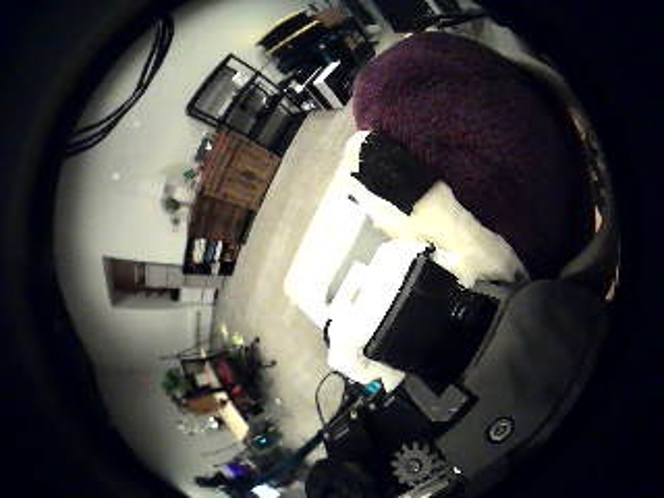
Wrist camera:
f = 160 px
Input: Find the distance between the point at (x=287, y=384) and the point at (x=235, y=370). Report lengths in feet. No need to be exact.
Output: 2 feet
Input: Is the point at (x=264, y=316) nearer than 10 feet to the camera or not?
Output: yep
Input: Please tell me the depth of the point at (x=287, y=384) as seen from the camera. Report lengths in feet. No need to be exact.
Output: 5 feet
Input: hey which is further back, the point at (x=235, y=370) or the point at (x=227, y=339)
Output: the point at (x=227, y=339)
Input: Give the 3D distance separating the point at (x=227, y=339) and the point at (x=303, y=380). Report lengths in feet. No need to be exact.
Output: 6 feet
Input: So how far away from us is the point at (x=187, y=254) in this picture in feet? No need to be exact.
Output: 5 feet
